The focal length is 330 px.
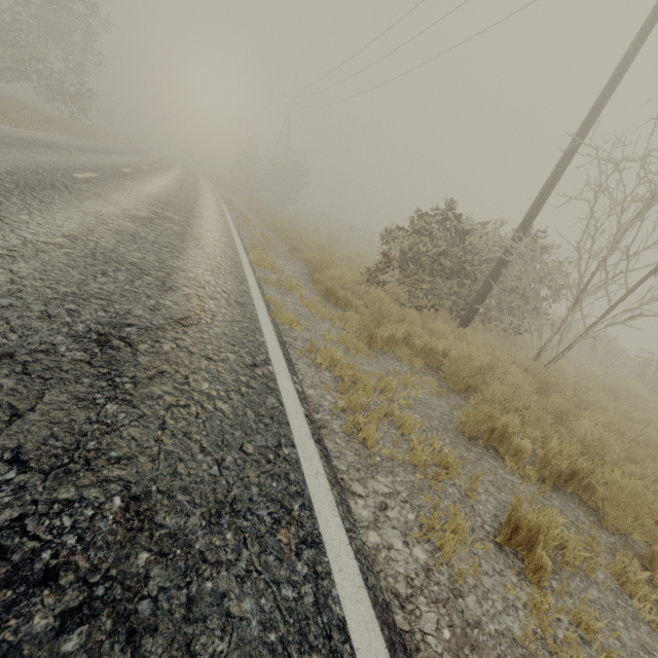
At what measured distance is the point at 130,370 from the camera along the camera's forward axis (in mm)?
2223

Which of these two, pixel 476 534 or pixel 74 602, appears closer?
pixel 74 602

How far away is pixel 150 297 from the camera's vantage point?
11.0ft

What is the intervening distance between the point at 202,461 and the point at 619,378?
13564mm

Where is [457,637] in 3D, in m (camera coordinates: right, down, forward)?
(0.65, 1.57, 1.67)

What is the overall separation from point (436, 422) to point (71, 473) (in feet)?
11.1

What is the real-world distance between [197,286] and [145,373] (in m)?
2.18

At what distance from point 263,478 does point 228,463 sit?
219 mm

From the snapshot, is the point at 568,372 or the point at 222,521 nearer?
the point at 222,521

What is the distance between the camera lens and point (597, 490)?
11.3 ft

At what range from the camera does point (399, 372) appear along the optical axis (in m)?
4.82

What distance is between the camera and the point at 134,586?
3.90 ft

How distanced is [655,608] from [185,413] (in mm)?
3584

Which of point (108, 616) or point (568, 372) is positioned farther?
point (568, 372)

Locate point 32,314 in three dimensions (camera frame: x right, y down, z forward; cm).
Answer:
(-209, -11, 232)

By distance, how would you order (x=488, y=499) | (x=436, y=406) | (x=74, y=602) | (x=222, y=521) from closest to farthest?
(x=74, y=602)
(x=222, y=521)
(x=488, y=499)
(x=436, y=406)

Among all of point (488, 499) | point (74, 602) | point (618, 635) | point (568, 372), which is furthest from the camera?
point (568, 372)

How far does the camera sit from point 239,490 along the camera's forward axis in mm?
1745

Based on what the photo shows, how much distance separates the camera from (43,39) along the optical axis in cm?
2125

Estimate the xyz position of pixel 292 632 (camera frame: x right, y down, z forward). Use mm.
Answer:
(-142, 1179, 1276)

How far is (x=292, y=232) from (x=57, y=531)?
12.6 meters

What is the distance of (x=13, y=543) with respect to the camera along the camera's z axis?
1.15 metres

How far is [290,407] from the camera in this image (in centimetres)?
267
